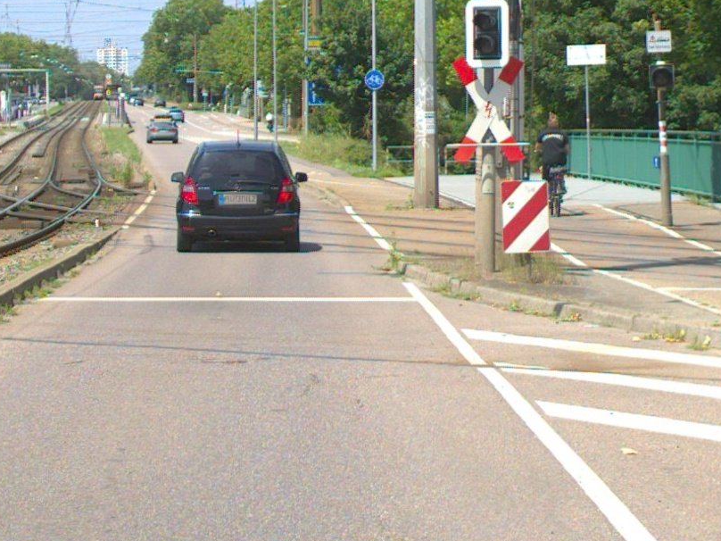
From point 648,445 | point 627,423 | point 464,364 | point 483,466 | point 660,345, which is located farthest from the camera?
point 660,345

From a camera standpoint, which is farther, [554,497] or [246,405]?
[246,405]

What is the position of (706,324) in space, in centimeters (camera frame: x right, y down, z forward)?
(289, 45, 2560)

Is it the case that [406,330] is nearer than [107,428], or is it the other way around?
[107,428]

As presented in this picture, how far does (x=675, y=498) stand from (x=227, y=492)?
2.03 meters

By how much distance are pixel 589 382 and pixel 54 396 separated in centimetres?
368

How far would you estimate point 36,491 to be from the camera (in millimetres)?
14016

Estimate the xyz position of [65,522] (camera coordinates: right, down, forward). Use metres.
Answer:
(-1.24, 1.05, 12.84)

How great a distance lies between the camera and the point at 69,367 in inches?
867

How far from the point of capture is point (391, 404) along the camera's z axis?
1893 cm

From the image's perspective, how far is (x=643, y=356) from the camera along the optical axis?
23.8 metres

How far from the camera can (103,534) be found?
12369mm

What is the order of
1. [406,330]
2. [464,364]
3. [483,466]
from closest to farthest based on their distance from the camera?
[483,466]
[464,364]
[406,330]

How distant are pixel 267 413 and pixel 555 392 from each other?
2.68 m

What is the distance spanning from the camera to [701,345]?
24.7 m

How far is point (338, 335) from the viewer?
26092mm

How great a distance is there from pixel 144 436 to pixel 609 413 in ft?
10.3

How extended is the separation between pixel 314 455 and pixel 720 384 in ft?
19.1

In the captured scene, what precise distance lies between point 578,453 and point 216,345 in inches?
362

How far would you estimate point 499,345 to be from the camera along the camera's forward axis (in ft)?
81.4

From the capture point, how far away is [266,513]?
13.2 meters

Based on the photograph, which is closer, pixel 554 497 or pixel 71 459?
pixel 554 497

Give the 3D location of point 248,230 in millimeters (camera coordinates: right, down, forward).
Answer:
(-1555, -545, 42442)
